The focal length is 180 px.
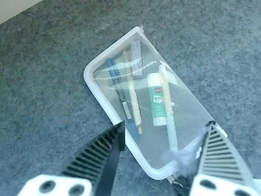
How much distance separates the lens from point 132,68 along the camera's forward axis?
1.015ft

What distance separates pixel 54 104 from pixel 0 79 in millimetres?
127

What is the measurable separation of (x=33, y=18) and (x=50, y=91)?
0.164 m

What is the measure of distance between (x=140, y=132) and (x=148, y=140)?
0.054 ft

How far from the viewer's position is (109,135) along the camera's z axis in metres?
0.115

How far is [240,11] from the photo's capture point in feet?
0.981

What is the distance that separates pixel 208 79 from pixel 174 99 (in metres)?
0.059

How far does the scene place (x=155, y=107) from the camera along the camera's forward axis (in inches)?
11.38

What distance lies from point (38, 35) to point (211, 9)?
319 mm

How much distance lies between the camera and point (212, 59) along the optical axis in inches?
11.42

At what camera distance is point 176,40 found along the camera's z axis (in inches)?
12.10

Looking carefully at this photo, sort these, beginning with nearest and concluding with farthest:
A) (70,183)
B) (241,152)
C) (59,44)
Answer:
(70,183)
(241,152)
(59,44)

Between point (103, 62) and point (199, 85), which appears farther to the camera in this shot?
point (103, 62)

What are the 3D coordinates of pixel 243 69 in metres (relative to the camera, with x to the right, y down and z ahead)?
(0.170, -0.044, 0.279)

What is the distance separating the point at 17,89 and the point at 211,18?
0.362 m

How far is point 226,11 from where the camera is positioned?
303mm

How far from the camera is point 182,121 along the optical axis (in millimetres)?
278

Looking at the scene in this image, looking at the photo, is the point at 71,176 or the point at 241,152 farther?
the point at 241,152

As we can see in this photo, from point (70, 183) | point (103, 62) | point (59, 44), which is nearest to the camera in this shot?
point (70, 183)

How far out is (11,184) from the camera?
0.996ft

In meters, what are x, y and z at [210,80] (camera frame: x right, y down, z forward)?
(0.122, -0.027, 0.284)

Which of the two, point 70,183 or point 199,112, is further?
point 199,112

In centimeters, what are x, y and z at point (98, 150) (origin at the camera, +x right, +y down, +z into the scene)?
(-1.8, 2.8, 9.8)
